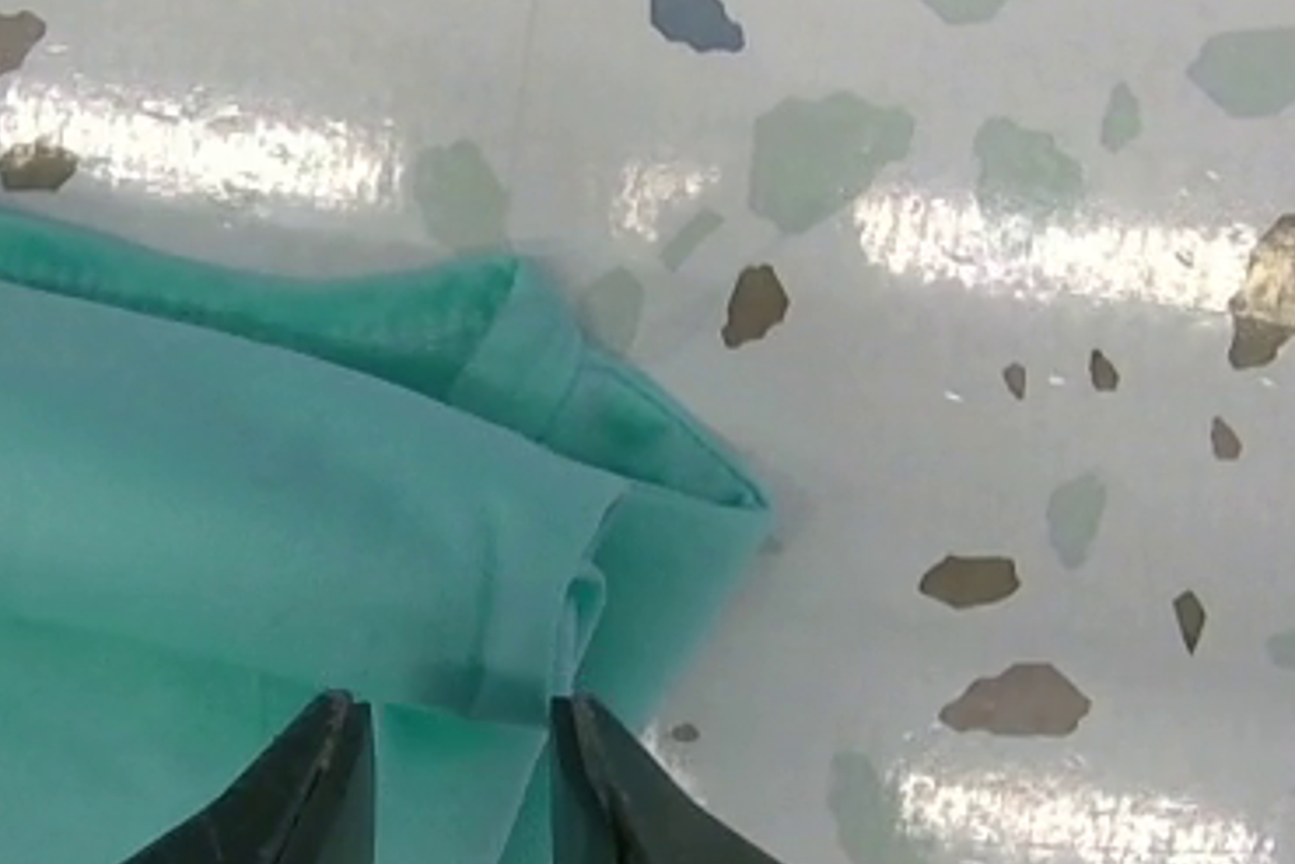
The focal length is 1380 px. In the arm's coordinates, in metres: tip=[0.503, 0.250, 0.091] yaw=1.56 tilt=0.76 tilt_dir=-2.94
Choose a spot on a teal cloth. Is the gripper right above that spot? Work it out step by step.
Teal cloth: at (40, 501)
Where the gripper would land: (480, 692)
Gap right in the picture: about -0.052 m
Gap up in the picture: about 0.021 m
Picture right, in the arm's axes = (cos(yaw), sin(yaw)) = (cos(1.56), sin(1.56)) = (0.011, 1.000)
Picture up, in the arm's axes = (-sin(yaw), cos(yaw)) = (-1.000, 0.011)
Move = gap right * picture right + gap up * picture up = -0.052 * (0.011, 1.000) + 0.021 * (-1.000, 0.011) = (-0.022, -0.052) m
Goal = tip + move = (0.503, 0.250) + (-0.022, -0.052) = (0.481, 0.198) m
Distance to move = sqrt((-0.022)^2 + (-0.052)^2) = 0.056 m
Lined up (within 0.02 m)? 0.056 >= 0.02, so no
